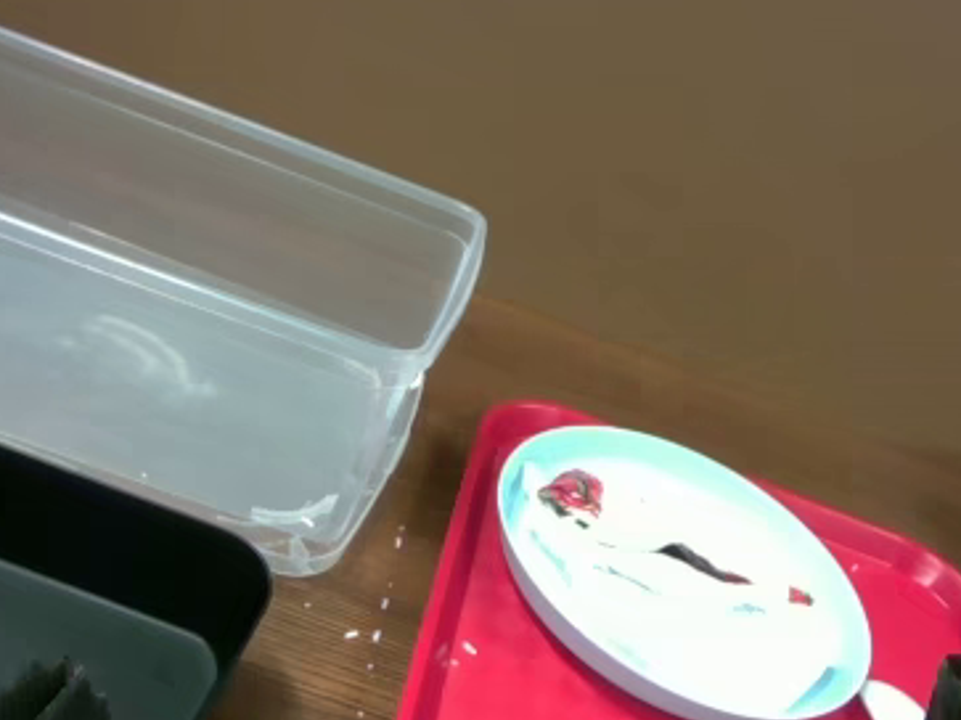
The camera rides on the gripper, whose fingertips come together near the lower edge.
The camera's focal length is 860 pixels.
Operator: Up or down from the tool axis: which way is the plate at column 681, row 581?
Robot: down
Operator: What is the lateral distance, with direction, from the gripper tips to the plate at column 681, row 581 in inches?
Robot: right 3.1
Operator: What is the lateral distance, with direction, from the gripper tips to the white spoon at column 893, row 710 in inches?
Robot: right 6.6
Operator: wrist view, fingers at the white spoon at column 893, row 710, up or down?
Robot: down
